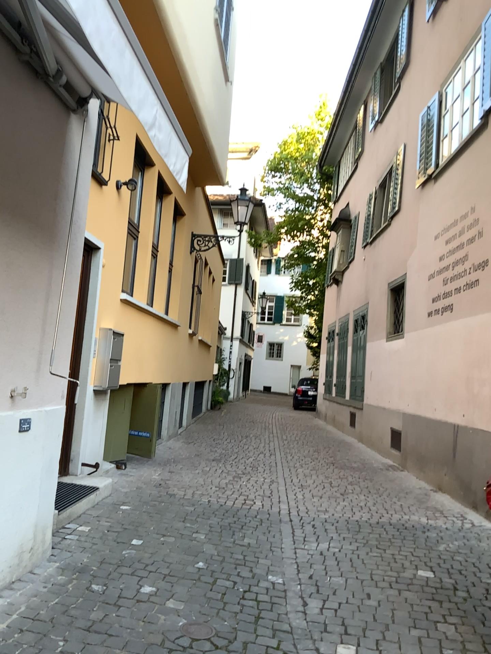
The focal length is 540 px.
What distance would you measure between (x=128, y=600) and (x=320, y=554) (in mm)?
1691

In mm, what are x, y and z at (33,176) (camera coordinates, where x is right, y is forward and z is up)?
(-1187, 3053, 807)

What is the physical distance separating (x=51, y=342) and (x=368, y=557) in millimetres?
2877

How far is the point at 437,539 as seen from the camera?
4652 mm

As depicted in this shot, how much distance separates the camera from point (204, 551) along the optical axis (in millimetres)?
3984

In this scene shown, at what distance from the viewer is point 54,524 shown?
3.96 metres

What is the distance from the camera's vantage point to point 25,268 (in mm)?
3062

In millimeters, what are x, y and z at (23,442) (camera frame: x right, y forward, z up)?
(-1274, 3127, -703)

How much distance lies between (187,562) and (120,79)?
10.1 ft

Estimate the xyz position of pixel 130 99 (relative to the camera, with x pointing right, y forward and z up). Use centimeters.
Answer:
(-48, 230, 93)

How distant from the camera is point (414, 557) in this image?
425 centimetres

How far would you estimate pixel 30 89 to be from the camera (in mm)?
2930

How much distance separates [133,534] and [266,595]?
3.95ft

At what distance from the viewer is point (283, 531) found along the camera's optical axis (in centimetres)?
461

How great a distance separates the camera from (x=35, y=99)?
118 inches

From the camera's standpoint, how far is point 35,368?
3.22 meters
